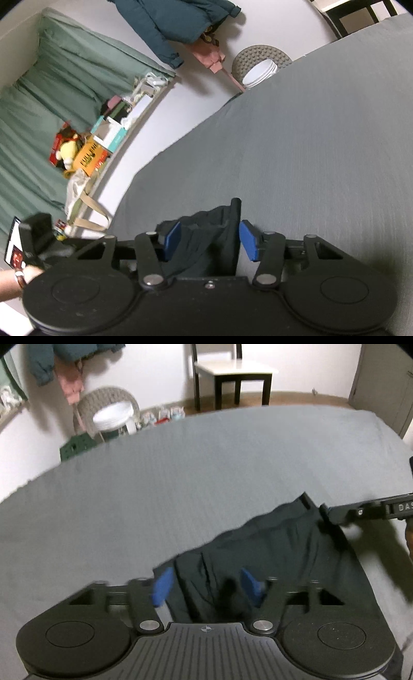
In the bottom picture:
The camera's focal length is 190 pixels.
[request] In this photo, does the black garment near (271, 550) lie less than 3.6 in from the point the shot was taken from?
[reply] No.
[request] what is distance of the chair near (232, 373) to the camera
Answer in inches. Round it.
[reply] 31 in from the camera.
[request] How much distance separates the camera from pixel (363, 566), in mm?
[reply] Roughly 174 mm.
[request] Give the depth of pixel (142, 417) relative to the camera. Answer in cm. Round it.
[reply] Close to 114 cm.
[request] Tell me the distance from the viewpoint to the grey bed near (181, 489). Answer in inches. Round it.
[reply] I'd estimate 9 in.
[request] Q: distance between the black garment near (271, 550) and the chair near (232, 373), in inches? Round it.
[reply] They're about 40 in apart.
